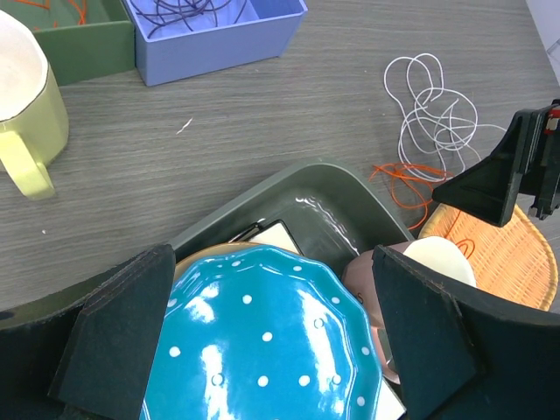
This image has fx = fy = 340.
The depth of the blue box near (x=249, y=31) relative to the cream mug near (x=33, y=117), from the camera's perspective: farther.
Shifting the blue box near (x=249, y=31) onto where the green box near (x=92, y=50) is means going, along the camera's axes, 13 centimeters left, 4 centimeters down and 4 centimeters back.
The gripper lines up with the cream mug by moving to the left.
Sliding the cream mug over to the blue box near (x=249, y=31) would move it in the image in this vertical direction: up.
